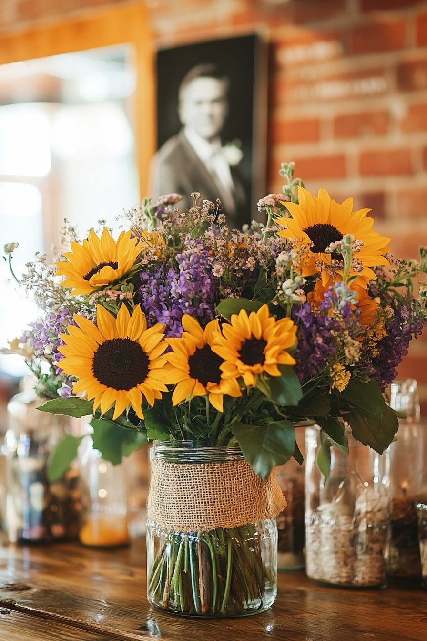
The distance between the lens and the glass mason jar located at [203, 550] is 109.0 centimeters.
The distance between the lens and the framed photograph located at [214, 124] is 184.9 centimeters.
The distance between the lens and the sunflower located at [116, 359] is 104.9 centimeters.
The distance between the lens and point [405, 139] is 168.7 centimeters.
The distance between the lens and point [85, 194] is 222.6 centimeters.
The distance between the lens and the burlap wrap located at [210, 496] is 108.8 centimeters.
